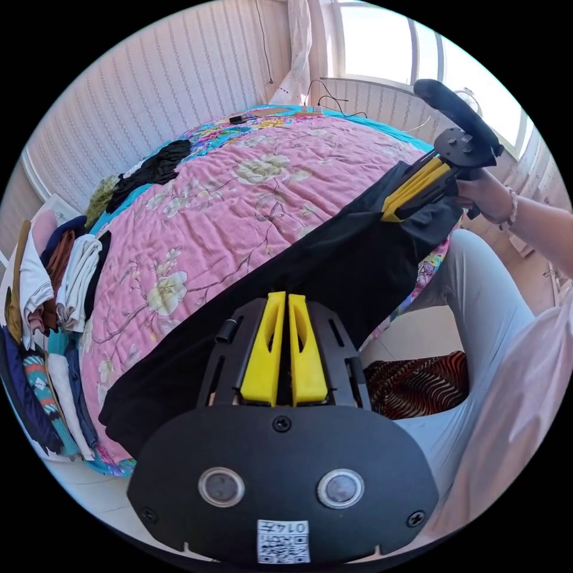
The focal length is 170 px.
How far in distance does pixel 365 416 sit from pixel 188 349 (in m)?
0.28

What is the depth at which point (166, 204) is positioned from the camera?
436 mm

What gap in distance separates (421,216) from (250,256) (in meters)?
0.43

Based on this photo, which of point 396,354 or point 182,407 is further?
point 396,354

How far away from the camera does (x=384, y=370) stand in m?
0.56

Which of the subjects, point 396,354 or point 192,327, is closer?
point 192,327

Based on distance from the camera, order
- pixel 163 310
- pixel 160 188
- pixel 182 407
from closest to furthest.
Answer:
pixel 182 407
pixel 163 310
pixel 160 188

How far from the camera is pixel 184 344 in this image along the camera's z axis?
243mm

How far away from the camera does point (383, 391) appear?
16.95 inches

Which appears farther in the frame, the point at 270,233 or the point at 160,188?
the point at 160,188

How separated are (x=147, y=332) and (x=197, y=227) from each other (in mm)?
269

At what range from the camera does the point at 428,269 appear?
0.34m

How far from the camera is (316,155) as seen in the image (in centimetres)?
45.0

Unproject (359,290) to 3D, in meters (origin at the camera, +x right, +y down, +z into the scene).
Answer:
(0.118, -0.004, 0.269)

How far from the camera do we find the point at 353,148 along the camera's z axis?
1.532 ft

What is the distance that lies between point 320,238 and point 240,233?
169 mm

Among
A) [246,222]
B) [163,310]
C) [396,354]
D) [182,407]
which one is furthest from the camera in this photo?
[396,354]

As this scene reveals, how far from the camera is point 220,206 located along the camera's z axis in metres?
0.39

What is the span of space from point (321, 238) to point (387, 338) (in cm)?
81.1

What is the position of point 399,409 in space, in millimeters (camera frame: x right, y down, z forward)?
(275, 292, 305)

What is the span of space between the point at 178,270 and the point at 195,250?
0.06 m

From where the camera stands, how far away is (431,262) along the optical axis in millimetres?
341

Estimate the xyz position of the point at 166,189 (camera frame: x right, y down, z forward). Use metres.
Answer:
(-0.480, -0.405, 0.477)
